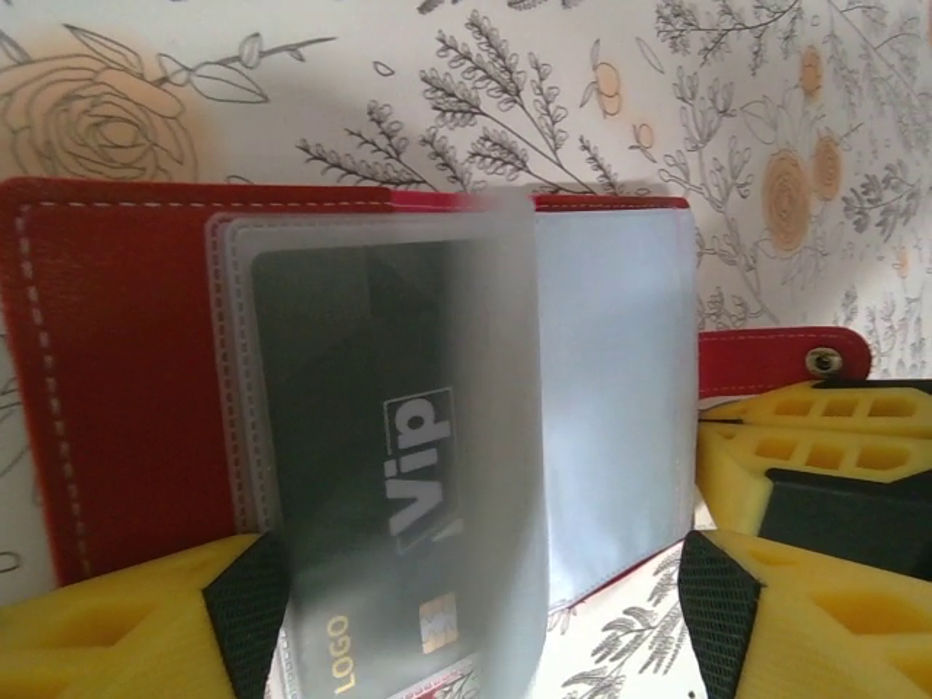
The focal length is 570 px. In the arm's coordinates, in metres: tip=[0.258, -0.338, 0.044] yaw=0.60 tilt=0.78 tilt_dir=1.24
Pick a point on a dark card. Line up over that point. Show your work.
Dark card: at (364, 466)
Where the gripper would land: (431, 534)
Offset right in the image ~ -0.013 m
Offset up in the image ~ 0.015 m
Image right, in the arm's axes = (cos(yaw), sin(yaw)) = (cos(0.60), sin(0.60)) = (0.825, 0.565)
Image up, in the arm's axes = (-sin(yaw), cos(yaw)) = (-0.565, 0.825)
Move = offset right * image right + offset up * image up = -0.013 * (0.825, 0.565) + 0.015 * (-0.565, 0.825) = (-0.019, 0.005) m
Target = tip + move = (0.258, -0.338) + (-0.019, 0.005) = (0.239, -0.333) m
Distance to move = sqrt((-0.019)**2 + 0.005**2) = 0.01965 m
Lined up to begin with (within 0.02 m)? 0.01965 < 0.02, so yes
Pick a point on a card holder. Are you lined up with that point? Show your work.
Card holder: at (117, 380)
Where the gripper would land: (431, 534)
Offset right in the image ~ -0.049 m
Offset up in the image ~ 0.031 m
Image right, in the arm's axes = (cos(yaw), sin(yaw)) = (cos(0.60), sin(0.60)) = (0.825, 0.565)
Image up, in the arm's axes = (-sin(yaw), cos(yaw)) = (-0.565, 0.825)
Move = offset right * image right + offset up * image up = -0.049 * (0.825, 0.565) + 0.031 * (-0.565, 0.825) = (-0.058, -0.002) m
Target = tip + move = (0.258, -0.338) + (-0.058, -0.002) = (0.200, -0.340) m
Distance to move = sqrt((-0.058)**2 + (-0.002)**2) = 0.058 m
Lined up (within 0.02 m)? 0.058 >= 0.02, so no
